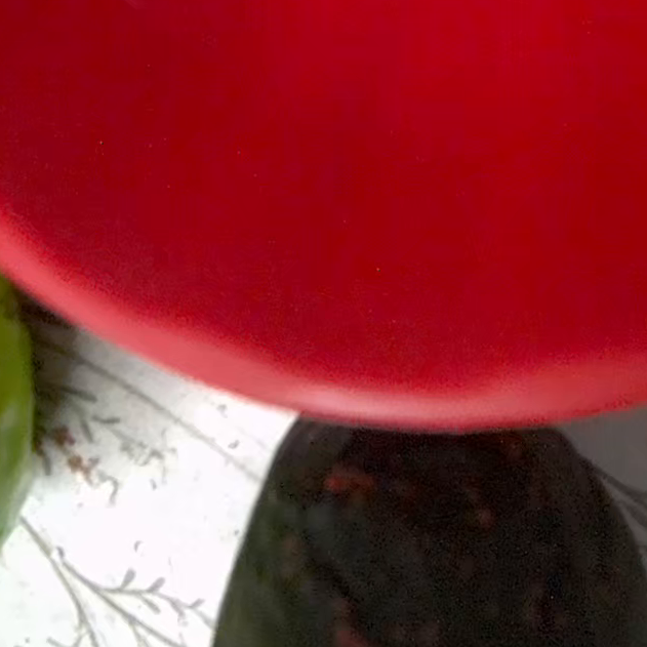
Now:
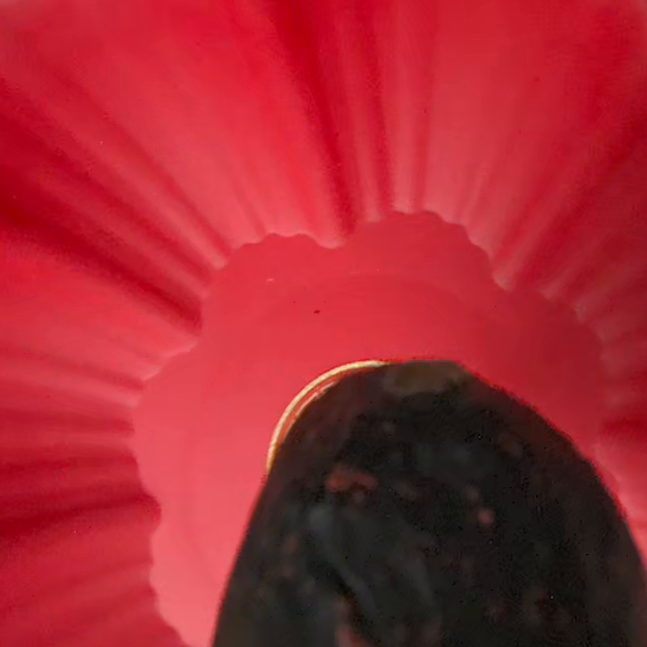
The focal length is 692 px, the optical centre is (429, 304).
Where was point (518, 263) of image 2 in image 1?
out of view
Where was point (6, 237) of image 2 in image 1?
out of view
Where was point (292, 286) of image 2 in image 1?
out of view
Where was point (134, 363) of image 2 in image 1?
out of view
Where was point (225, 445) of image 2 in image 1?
out of view
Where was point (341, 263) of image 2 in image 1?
out of view
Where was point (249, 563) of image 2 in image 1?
on the gripper
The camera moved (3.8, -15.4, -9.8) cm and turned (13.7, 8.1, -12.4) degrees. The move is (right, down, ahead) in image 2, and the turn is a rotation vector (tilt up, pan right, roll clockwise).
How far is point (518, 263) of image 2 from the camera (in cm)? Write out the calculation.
Same point in image 1: out of view, so can't triangulate
Depth by eye ≈ 18.0 cm
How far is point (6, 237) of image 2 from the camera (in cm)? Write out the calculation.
Same point in image 1: out of view, so can't triangulate
Depth by eye ≈ 16.1 cm
